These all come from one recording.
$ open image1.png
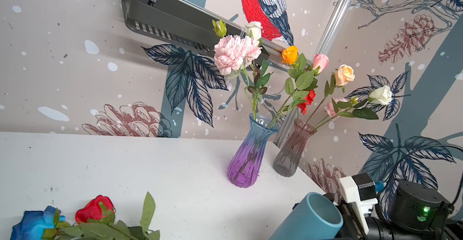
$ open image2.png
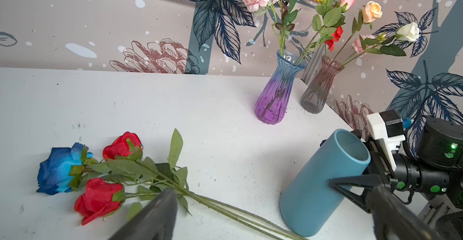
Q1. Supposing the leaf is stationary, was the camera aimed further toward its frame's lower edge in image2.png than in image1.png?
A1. Yes

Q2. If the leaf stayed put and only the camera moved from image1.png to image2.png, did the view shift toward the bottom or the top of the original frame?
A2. The bottom

